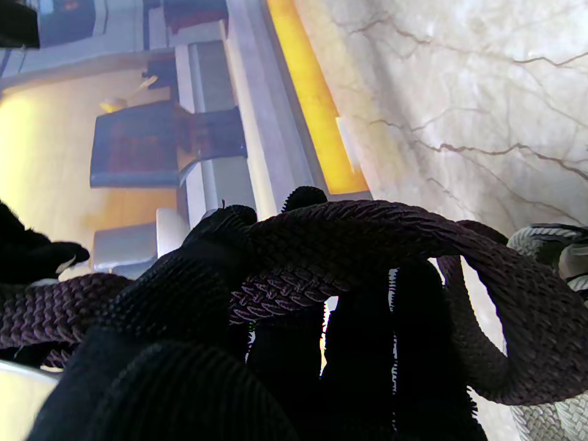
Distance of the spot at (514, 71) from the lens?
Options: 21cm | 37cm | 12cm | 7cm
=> 21cm
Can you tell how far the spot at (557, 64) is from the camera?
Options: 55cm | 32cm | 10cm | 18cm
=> 18cm
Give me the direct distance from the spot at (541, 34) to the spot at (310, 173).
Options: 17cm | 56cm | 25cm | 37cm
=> 37cm
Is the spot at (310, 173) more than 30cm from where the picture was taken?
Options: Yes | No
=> Yes
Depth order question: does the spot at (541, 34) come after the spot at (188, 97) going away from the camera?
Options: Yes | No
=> No
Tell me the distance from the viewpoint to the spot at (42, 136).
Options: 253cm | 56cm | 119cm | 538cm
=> 56cm
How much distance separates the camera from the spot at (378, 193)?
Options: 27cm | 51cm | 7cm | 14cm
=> 51cm
